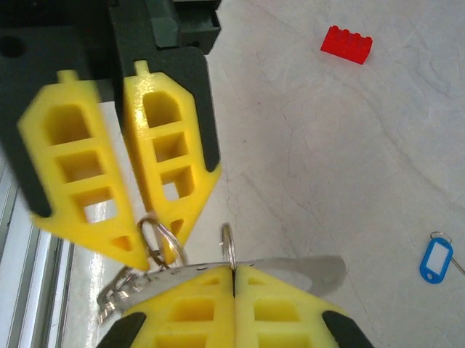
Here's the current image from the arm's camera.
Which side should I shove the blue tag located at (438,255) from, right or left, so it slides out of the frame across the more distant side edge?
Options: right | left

right

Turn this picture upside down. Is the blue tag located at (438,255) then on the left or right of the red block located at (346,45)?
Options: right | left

left

